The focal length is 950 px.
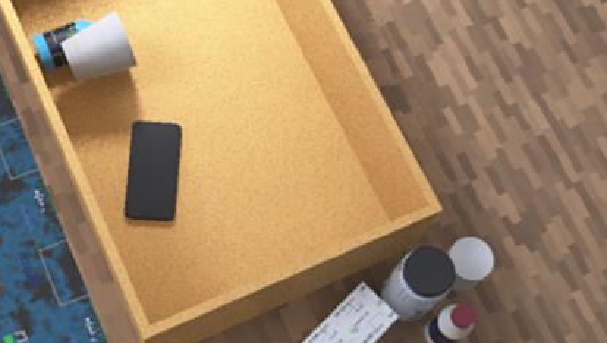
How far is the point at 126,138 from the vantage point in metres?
1.347

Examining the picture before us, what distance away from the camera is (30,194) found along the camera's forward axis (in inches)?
89.09

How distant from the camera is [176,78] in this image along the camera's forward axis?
1.390 meters

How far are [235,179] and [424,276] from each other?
0.321 m

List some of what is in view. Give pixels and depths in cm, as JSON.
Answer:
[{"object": "phone", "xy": [153, 170], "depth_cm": 132.6}, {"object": "jar", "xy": [418, 282], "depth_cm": 117.3}]

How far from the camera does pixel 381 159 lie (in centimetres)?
128.2

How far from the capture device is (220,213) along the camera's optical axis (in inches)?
52.12

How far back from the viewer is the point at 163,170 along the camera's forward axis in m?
1.328

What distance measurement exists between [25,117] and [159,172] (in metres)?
0.211

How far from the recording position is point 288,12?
141.8 cm

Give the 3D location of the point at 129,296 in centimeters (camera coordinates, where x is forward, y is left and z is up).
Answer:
(109.9, 20.4, -14.7)

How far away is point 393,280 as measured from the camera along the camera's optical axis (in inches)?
48.28

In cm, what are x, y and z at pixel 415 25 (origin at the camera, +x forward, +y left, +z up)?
(147.0, -17.1, 22.3)
